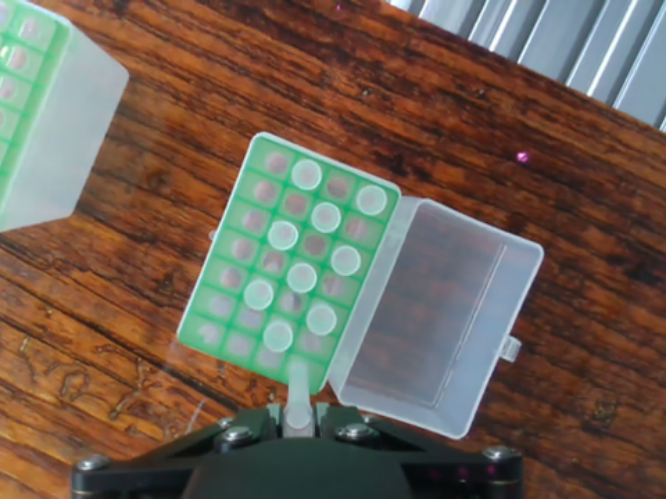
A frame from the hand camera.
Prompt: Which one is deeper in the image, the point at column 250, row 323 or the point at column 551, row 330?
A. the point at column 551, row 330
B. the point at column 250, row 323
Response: A. the point at column 551, row 330

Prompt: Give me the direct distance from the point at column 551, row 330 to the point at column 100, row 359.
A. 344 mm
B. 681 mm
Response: A. 344 mm

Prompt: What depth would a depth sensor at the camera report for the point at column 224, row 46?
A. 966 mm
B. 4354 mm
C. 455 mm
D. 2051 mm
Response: C. 455 mm

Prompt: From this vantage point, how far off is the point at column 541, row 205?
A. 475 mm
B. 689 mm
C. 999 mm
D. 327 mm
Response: A. 475 mm

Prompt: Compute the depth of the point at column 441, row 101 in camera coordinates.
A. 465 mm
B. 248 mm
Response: A. 465 mm

